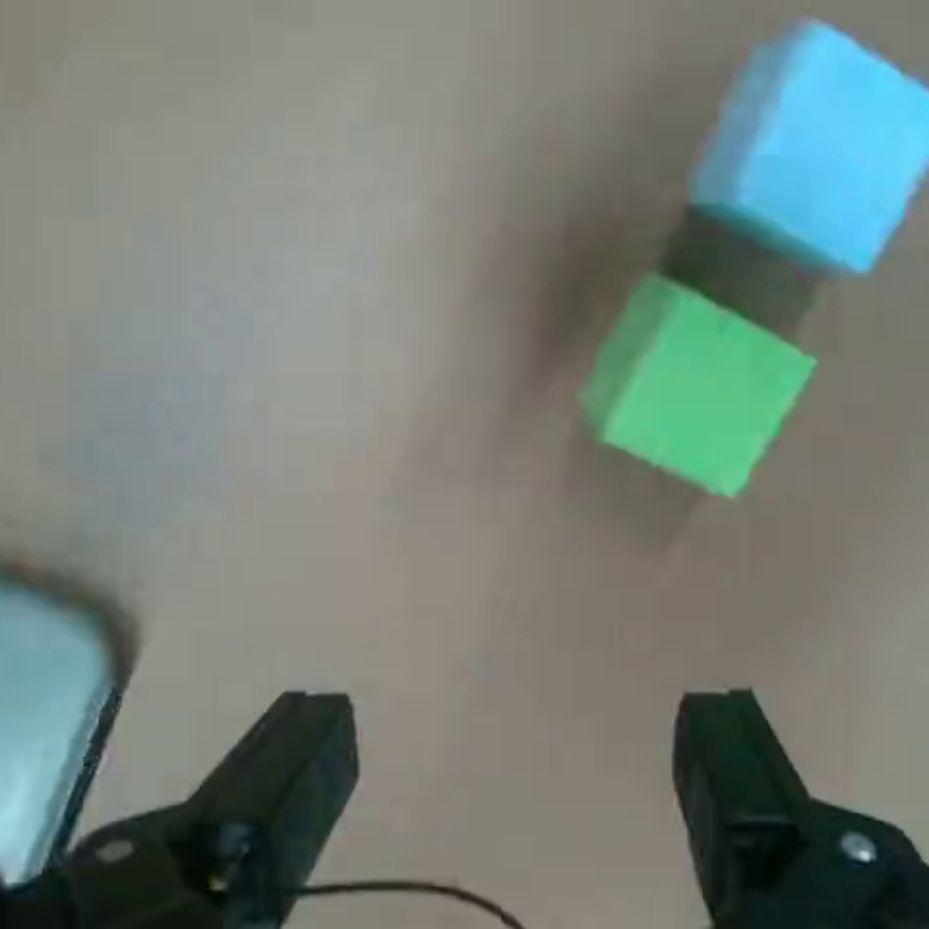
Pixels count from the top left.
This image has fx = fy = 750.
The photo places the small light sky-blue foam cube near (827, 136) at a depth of 25.2 cm.
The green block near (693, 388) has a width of 8.0 cm.
